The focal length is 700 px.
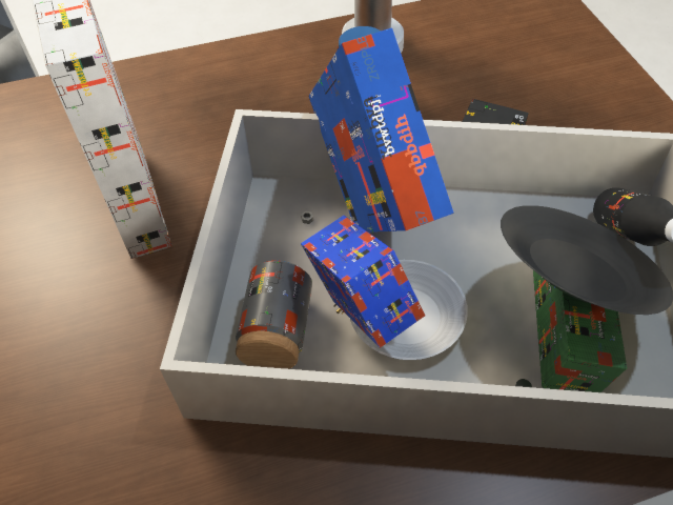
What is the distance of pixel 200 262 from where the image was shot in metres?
0.808

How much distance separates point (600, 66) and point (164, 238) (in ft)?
2.573

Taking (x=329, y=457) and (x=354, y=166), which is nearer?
(x=329, y=457)

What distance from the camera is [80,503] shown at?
765 mm

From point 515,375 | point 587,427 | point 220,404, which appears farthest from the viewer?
point 515,375

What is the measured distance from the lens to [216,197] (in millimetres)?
868

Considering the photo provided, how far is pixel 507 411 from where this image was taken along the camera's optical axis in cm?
72.1

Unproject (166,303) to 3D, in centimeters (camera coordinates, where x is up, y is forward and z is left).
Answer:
(-6.6, 91.9, 22.1)

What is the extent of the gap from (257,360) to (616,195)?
1.664ft

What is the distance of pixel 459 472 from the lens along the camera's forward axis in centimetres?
76.9

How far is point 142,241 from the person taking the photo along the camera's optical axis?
0.947 m

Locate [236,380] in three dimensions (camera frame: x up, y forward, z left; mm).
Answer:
(-132, 728, 104)

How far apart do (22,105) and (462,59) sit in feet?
2.430

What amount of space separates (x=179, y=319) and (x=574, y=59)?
2.743 feet

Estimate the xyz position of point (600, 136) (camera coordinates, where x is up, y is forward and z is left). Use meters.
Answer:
(0.154, 0.915, -0.351)

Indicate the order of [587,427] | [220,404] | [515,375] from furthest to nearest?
[515,375] → [220,404] → [587,427]

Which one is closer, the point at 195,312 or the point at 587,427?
the point at 587,427

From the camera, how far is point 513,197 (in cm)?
100.8

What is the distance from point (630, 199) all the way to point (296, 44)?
0.663 meters

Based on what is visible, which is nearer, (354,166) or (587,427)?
(587,427)

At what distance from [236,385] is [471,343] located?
11.89 inches

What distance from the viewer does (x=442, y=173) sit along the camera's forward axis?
100.3 cm

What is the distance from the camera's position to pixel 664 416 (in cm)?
69.2
